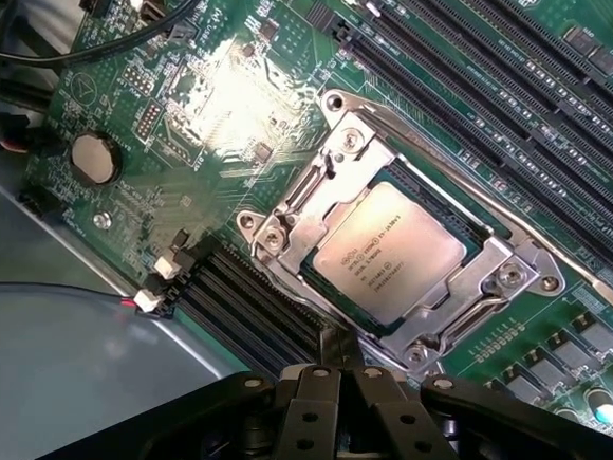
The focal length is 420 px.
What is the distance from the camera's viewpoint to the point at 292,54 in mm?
140

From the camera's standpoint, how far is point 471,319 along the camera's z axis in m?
0.146

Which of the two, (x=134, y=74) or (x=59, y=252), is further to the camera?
(x=59, y=252)

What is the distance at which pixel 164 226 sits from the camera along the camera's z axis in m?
0.176

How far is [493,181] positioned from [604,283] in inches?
1.96

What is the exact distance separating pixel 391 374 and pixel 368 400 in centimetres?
2.1

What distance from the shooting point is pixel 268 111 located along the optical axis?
0.148 m

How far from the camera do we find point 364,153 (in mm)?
136

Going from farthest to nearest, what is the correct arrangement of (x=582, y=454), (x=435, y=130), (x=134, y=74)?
(x=134, y=74) > (x=435, y=130) > (x=582, y=454)

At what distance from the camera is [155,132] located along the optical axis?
163mm

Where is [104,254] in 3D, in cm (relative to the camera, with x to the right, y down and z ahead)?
(-9.3, 1.1, 19.0)

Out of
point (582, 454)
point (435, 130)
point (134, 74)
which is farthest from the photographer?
point (134, 74)

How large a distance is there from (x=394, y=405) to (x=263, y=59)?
0.115 metres

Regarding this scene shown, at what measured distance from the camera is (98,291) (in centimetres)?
17.8

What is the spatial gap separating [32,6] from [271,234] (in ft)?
0.468

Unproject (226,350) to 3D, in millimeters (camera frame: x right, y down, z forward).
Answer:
(-36, 54, 185)

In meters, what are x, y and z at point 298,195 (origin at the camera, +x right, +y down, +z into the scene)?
(-0.003, -0.012, 0.148)

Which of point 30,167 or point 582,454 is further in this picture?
point 30,167

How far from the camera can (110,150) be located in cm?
16.6

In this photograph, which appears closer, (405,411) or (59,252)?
(405,411)

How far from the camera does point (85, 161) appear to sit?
0.170 metres

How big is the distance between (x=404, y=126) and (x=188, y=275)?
9.7 centimetres

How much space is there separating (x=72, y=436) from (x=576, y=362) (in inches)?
6.60
